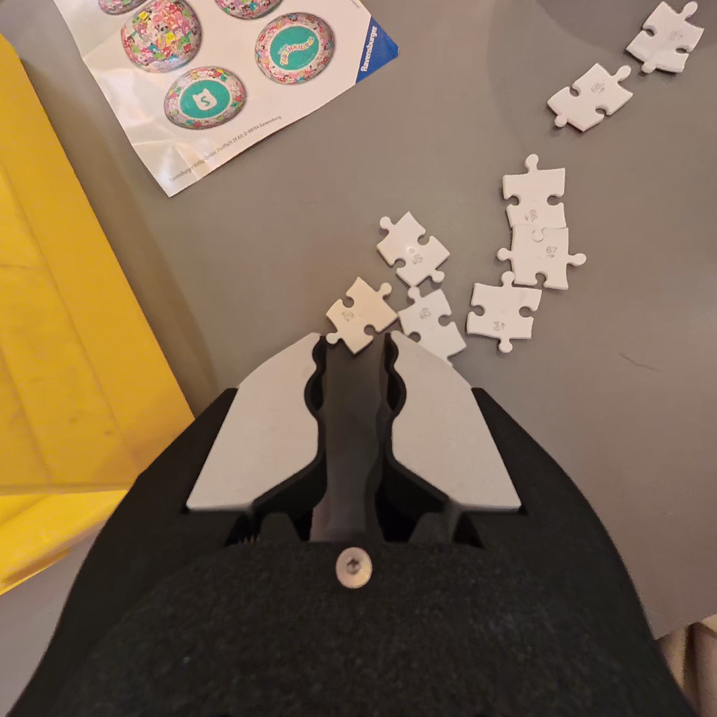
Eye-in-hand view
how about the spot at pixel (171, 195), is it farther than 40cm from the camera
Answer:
no
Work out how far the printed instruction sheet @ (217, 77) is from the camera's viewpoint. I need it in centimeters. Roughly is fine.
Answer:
17cm
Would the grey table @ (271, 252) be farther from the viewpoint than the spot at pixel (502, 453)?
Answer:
yes
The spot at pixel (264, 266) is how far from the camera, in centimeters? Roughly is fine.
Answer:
16cm
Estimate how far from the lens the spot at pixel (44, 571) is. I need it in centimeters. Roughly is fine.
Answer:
15cm
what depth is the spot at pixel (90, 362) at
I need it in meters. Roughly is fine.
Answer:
0.10m
